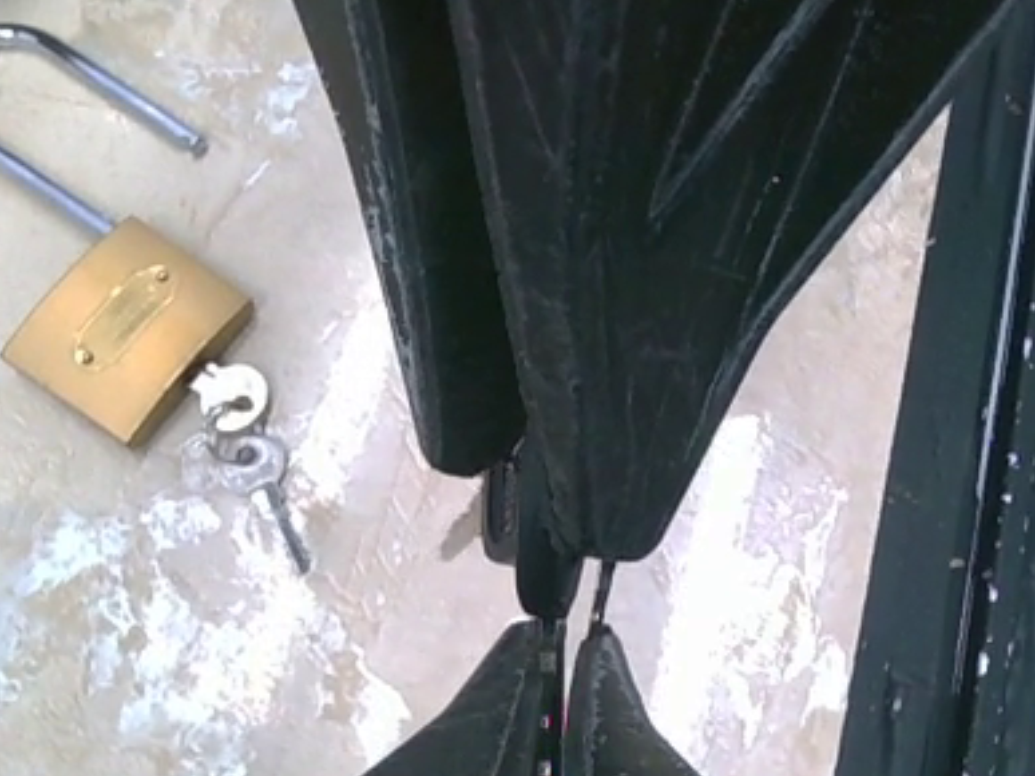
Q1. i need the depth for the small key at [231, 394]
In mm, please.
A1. 313

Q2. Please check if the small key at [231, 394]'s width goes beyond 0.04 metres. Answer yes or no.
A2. No

